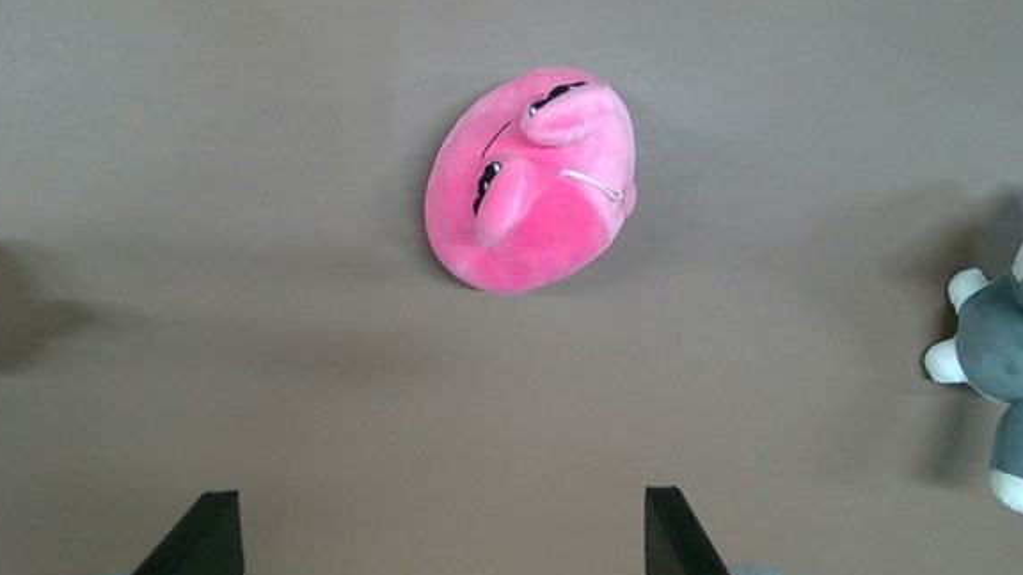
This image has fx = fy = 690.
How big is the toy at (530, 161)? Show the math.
Real span ≈ 17.0 cm
Opposite edges: (530, 73), (530, 290)
Span in pixels = 290 - 73 = 217 px
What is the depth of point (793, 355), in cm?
64.6
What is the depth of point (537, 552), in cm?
66.2
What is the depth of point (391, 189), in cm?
61.1
